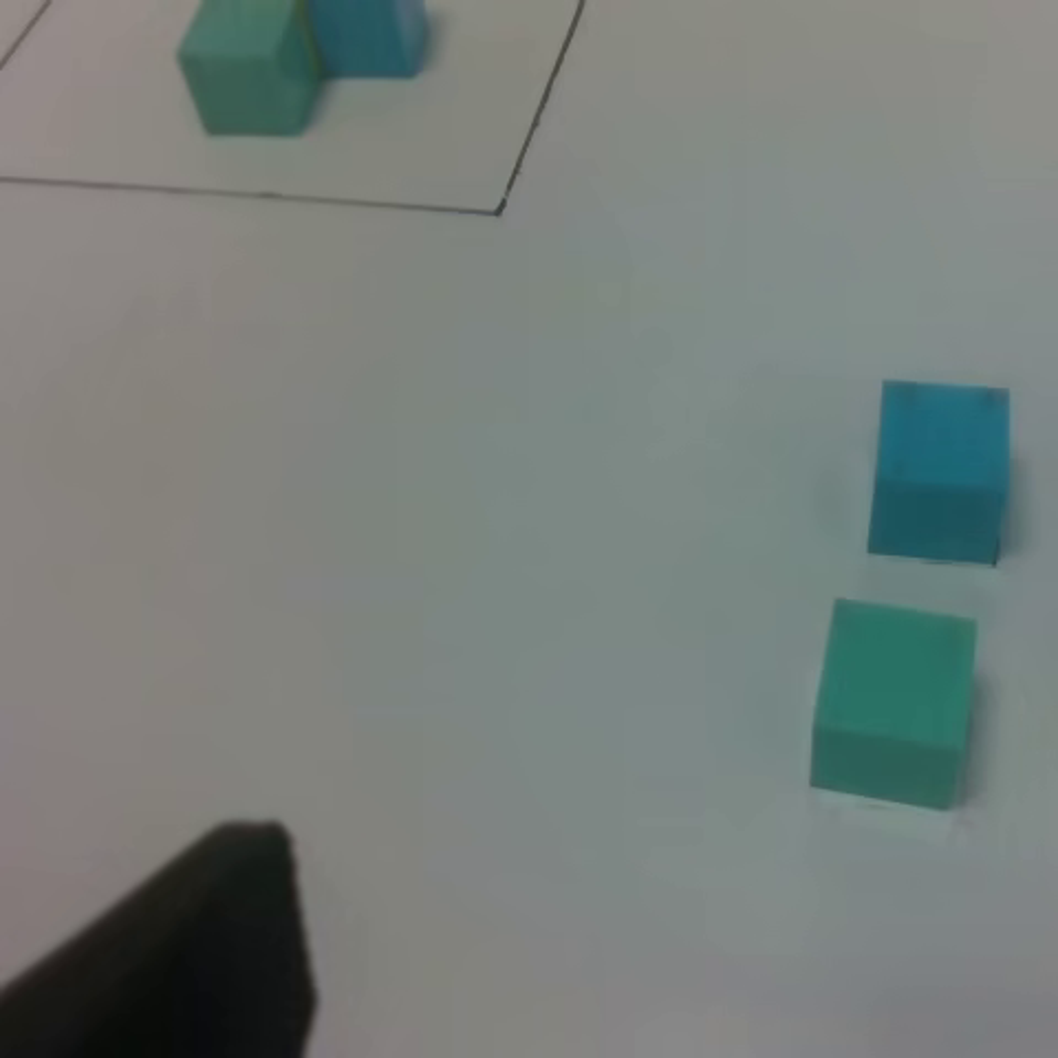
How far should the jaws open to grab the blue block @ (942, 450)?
about 3.9 cm
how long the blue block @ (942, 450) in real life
about 5.4 cm
